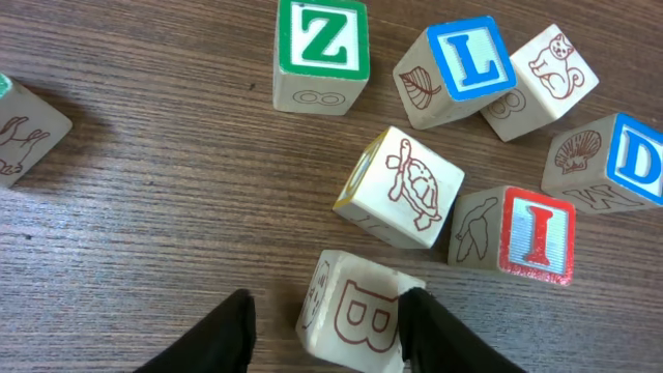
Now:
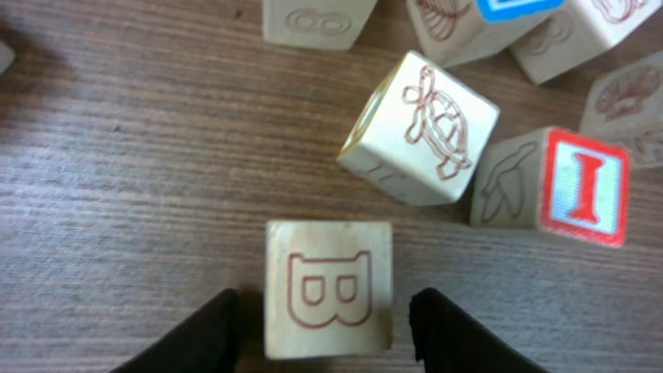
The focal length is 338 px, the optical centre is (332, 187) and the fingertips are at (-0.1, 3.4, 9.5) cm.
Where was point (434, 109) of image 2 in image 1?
[411, 173]
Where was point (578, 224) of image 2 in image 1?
[533, 266]
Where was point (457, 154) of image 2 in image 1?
[431, 210]
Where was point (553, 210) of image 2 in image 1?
[512, 254]
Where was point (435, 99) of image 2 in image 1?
[412, 165]
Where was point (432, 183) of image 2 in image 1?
[411, 233]
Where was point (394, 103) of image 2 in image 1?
[379, 168]
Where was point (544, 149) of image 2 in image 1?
[503, 204]
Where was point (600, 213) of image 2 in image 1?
[551, 256]
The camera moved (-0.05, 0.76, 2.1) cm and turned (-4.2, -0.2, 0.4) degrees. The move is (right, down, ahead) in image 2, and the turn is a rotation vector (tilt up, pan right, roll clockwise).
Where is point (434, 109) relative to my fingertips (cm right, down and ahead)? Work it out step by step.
Same point in image 1: (411, 173)
Lens distortion: small
Corrected for the turn = (411, 173) rotated by (4.2, 0.2, -0.4) degrees = (413, 147)
Shift in y = 147 - 109 = 38 px
Pixels from centre = 147 - 187 = -40 px
Depth = (focal length * move down - pixels from centre * move ahead) / shift = (338 * 0.76 - (-40) * 2.1) / 38 = (256.88 - (-84)) / 38 = 340.88 / 38 = 9.0 cm
Right of the camera = (x - centre x) * depth / focal length = (434 - 332) * 9.0 / 338 = 2.7 cm
Down from the camera = (y - centre y) * depth / focal length = (109 - 187) * 9.0 / 338 = -2.1 cm
From the fingertips = (right, down, depth) - fingertips = (2.7, -2.1, 9.0) - (-0.1, 3.4, 9.5) = (2.8, -5.5, -0.5) cm
Between the fingers? no
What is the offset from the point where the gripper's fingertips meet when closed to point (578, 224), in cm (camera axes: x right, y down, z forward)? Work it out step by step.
Same point in image 1: (533, 266)
Lens distortion: small
Corrected for the turn = (533, 266) rotated by (4.2, 0.2, -0.4) degrees = (532, 239)
Shift in x = 532 - 578 = -46 px
Pixels from centre = 532 - 332 = 200 px
Depth = (focal length * move right - pixels from centre * move ahead) / shift = (338 * (-0.05) - 200 * 2.1) / (-46) = (-16.9 - 420) / (-46) = -436.9 / (-46) = 9.5 cm
Right of the camera = (x - centre x) * depth / focal length = (578 - 332) * 9.5 / 338 = 6.9 cm
Down from the camera = (y - centre y) * depth / focal length = (224 - 187) * 9.5 / 338 = 1.0 cm
From the fingertips = (right, down, depth) - fingertips = (6.9, 1.0, 9.5) - (-0.1, 3.4, 9.5) = (7.0, -2.4, 0.0) cm
Between the fingers? no
